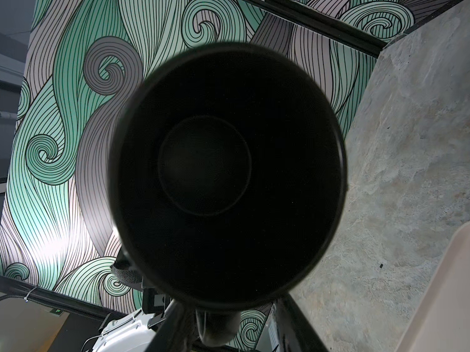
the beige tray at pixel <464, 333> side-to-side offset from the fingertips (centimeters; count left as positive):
-24.9
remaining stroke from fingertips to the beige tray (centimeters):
7.0
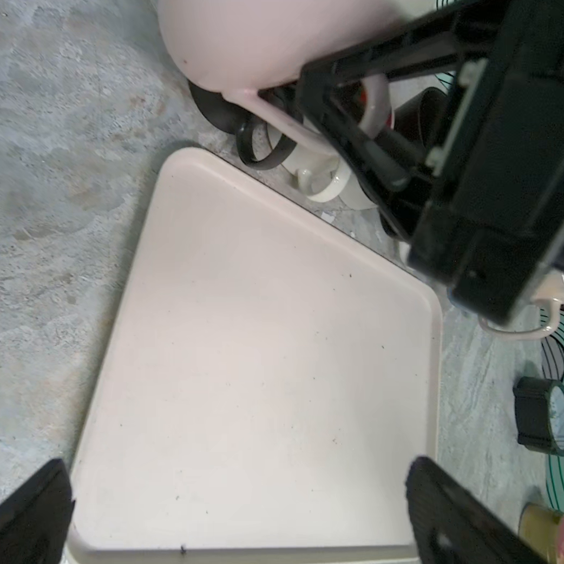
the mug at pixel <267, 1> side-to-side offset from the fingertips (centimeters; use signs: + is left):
-1.3
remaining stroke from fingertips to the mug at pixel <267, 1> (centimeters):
8.9
